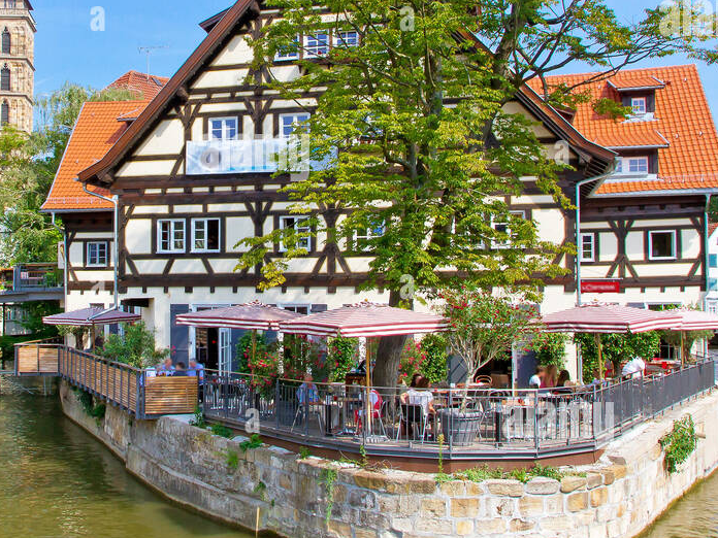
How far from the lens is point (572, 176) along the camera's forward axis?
22.6 metres

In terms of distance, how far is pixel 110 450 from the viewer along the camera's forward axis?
2201 cm

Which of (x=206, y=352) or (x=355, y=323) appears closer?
(x=355, y=323)

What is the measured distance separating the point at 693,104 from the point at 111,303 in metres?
19.3

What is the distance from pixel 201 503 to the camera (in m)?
16.0

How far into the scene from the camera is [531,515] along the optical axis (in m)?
12.7

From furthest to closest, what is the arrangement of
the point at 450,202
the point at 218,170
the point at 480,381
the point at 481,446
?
the point at 218,170
the point at 480,381
the point at 450,202
the point at 481,446

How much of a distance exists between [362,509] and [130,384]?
7355mm

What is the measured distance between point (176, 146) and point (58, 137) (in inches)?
923

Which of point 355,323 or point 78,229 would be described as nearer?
point 355,323

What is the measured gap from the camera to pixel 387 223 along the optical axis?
1598 cm

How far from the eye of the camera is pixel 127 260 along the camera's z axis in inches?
937

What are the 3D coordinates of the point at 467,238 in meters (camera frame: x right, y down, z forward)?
(1.82, -0.53, 15.87)

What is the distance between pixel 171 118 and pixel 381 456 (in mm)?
12983

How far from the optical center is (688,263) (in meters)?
27.8

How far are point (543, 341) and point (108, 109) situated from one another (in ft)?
57.9

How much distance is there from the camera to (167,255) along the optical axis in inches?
931

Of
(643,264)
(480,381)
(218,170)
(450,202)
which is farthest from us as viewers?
(643,264)

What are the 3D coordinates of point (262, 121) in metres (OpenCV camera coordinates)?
(-2.43, -3.73, 22.85)

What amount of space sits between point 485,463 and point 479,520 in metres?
0.77

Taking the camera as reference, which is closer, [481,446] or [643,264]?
[481,446]

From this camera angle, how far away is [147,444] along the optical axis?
1867 centimetres

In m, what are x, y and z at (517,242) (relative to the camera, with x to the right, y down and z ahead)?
(2.72, -0.47, 16.36)
